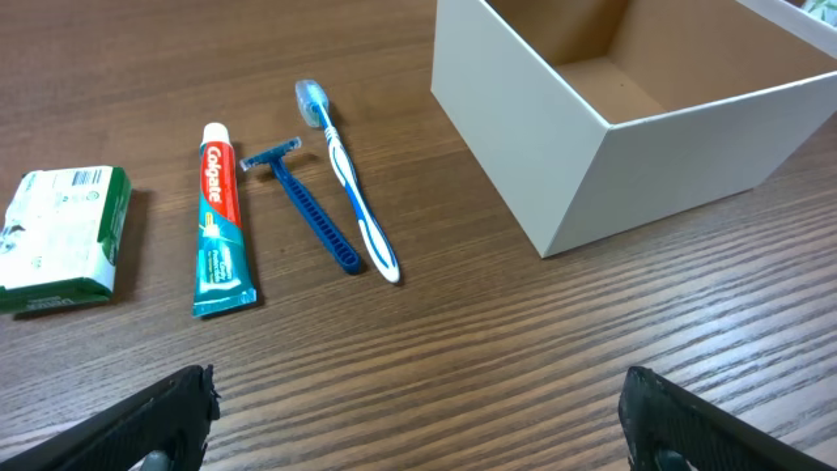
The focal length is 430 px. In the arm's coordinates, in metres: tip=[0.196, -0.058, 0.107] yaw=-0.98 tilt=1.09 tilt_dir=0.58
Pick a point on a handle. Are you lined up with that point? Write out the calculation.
Handle: pixel (375, 241)
Where the gripper would land, going straight down: (408, 467)
Offset right in the picture ≈ -0.023 m
Offset up in the picture ≈ 0.119 m
Picture right, in the arm's axes = (cos(yaw), sin(yaw)) = (cos(-0.98), sin(-0.98)) = (0.557, -0.830)
Picture up, in the arm's axes = (-sin(yaw), cos(yaw)) = (0.830, 0.557)
Move = offset right · picture right + offset up · picture up = -0.023 · (0.557, -0.830) + 0.119 · (0.830, 0.557) = (0.086, 0.085) m
Goal = tip + move = (0.196, -0.058) + (0.086, 0.085) = (0.282, 0.027) m
Distance to move = √(0.086² + 0.085²) = 0.121 m
Lined up (within 0.02 m)? 0.121 ≥ 0.02, so no
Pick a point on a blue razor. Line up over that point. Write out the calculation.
Blue razor: pixel (335, 242)
Where the gripper would land, going straight down: (408, 467)
Offset right in the picture ≈ -0.047 m
Offset up in the picture ≈ 0.118 m
Picture right, in the arm's axes = (cos(yaw), sin(yaw)) = (cos(-0.98), sin(-0.98)) = (0.557, -0.830)
Picture up, in the arm's axes = (-sin(yaw), cos(yaw)) = (0.830, 0.557)
Move = offset right · picture right + offset up · picture up = -0.047 · (0.557, -0.830) + 0.118 · (0.830, 0.557) = (0.072, 0.105) m
Goal = tip + move = (0.196, -0.058) + (0.072, 0.105) = (0.268, 0.047) m
Distance to move = √(0.072² + 0.105²) = 0.127 m
Lined up already (within 0.02 m)? 0.127 ≥ 0.02, so no
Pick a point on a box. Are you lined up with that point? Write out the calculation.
Box: pixel (68, 208)
Where the gripper would land, going straight down: (408, 467)
Offset right in the picture ≈ -0.198 m
Offset up in the picture ≈ 0.123 m
Picture right, in the arm's axes = (cos(yaw), sin(yaw)) = (cos(-0.98), sin(-0.98)) = (0.557, -0.830)
Picture up, in the arm's axes = (-sin(yaw), cos(yaw)) = (0.830, 0.557)
Move = offset right · picture right + offset up · picture up = -0.198 · (0.557, -0.830) + 0.123 · (0.830, 0.557) = (-0.008, 0.233) m
Goal = tip + move = (0.196, -0.058) + (-0.008, 0.233) = (0.188, 0.175) m
Distance to move = √((-0.008)² + 0.233²) = 0.233 m
Lined up (within 0.02 m)? 0.233 ≥ 0.02, so no
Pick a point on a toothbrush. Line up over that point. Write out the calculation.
Toothbrush: pixel (311, 98)
Where the gripper would land, going straight down: (408, 467)
Offset right in the picture ≈ -0.078 m
Offset up in the picture ≈ 0.238 m
Picture right, in the arm's axes = (cos(yaw), sin(yaw)) = (cos(-0.98), sin(-0.98)) = (0.557, -0.830)
Picture up, in the arm's axes = (-sin(yaw), cos(yaw)) = (0.830, 0.557)
Move = offset right · picture right + offset up · picture up = -0.078 · (0.557, -0.830) + 0.238 · (0.830, 0.557) = (0.154, 0.197) m
Goal = tip + move = (0.196, -0.058) + (0.154, 0.197) = (0.350, 0.139) m
Distance to move = √(0.154² + 0.197²) = 0.250 m
Lined up already (within 0.02 m)? 0.250 ≥ 0.02, so no
